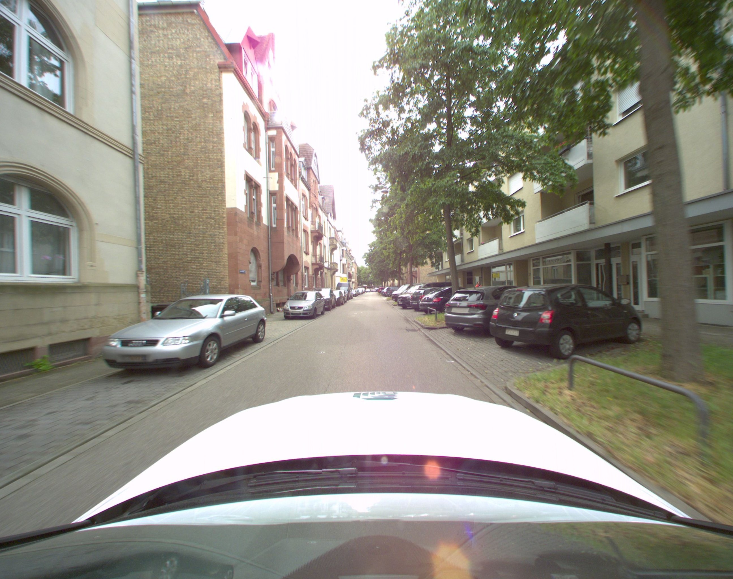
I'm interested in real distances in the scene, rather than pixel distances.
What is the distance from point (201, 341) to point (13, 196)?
15.6ft

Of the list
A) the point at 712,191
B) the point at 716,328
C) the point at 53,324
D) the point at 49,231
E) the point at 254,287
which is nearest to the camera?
the point at 53,324

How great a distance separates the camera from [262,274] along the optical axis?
16.4m

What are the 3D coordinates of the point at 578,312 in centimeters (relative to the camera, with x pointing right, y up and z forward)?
(428, -51, 569)

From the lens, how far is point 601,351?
560 centimetres

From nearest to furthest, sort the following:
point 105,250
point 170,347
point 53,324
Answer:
point 170,347
point 53,324
point 105,250

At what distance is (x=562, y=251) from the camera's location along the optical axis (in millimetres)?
14023

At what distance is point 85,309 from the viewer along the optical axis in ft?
20.2

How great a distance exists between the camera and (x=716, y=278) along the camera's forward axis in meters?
8.06

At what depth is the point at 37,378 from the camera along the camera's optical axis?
485 cm

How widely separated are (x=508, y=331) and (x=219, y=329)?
6.33 metres

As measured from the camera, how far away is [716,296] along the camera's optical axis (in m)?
8.14

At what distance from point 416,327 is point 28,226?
33.8ft

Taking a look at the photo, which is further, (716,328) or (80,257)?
(716,328)

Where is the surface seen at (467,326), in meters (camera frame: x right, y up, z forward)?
(2.91, -1.16, 8.30)

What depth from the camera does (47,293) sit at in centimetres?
544

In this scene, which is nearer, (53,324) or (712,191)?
(53,324)

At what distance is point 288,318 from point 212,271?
427 centimetres

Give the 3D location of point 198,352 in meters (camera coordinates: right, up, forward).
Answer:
(-3.31, -1.22, 5.25)

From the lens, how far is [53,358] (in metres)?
5.55

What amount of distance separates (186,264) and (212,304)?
711 centimetres

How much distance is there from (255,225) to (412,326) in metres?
10.7

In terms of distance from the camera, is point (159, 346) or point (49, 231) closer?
point (159, 346)
